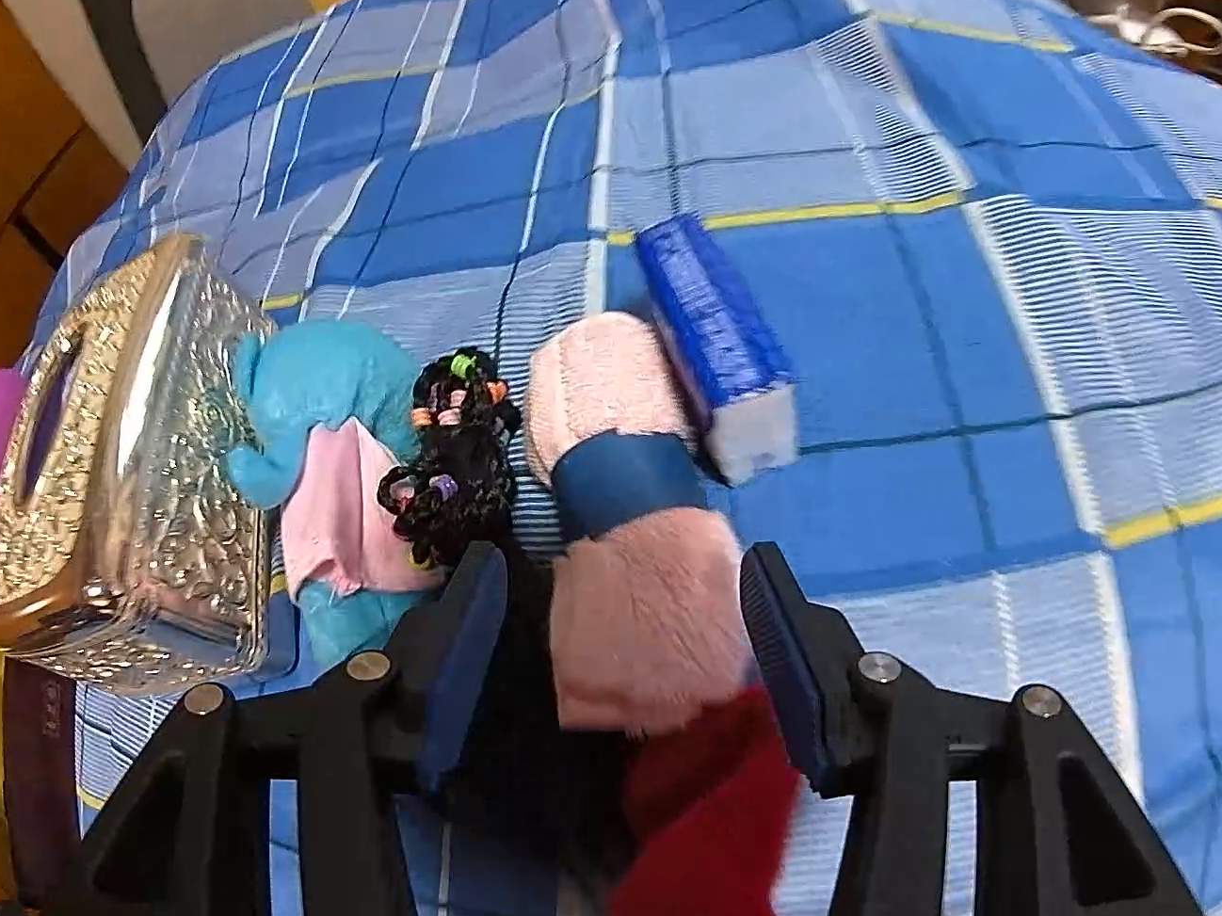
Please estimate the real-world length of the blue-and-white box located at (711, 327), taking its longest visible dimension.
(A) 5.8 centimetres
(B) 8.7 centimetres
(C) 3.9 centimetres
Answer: B
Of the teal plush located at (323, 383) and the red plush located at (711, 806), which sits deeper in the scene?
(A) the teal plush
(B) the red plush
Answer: A
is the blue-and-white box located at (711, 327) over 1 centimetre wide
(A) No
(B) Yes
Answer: B
